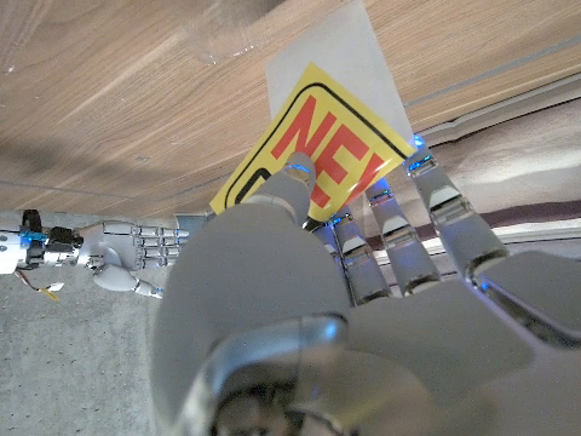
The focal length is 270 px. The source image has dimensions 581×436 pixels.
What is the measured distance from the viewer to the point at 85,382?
820mm

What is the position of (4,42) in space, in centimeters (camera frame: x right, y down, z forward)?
(-28.4, -15.9, 29.4)

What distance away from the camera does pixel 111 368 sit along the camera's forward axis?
0.885 meters

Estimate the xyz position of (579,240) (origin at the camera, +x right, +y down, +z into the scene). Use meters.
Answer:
(0.548, 0.039, 0.475)

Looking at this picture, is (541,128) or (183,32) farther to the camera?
(541,128)

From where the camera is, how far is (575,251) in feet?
1.584

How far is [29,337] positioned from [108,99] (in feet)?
2.343

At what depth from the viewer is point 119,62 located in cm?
33.2

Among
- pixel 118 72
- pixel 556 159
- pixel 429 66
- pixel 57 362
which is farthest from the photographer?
pixel 57 362

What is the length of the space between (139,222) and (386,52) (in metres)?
1.034

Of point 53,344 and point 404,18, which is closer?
point 404,18

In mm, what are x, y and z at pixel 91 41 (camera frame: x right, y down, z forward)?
(-207, -168, 303)

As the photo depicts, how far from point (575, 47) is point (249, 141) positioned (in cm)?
56.8

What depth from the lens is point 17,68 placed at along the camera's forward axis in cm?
32.5

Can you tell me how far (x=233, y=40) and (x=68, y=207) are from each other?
78.1cm

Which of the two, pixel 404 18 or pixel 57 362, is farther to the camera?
pixel 57 362

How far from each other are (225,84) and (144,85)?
103mm

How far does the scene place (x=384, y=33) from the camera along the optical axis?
336 millimetres

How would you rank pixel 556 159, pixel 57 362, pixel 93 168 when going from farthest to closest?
1. pixel 57 362
2. pixel 93 168
3. pixel 556 159

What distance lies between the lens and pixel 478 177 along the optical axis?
1.755 ft

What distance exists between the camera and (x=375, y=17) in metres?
0.310

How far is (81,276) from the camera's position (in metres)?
0.874

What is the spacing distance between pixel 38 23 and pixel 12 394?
2.756 ft
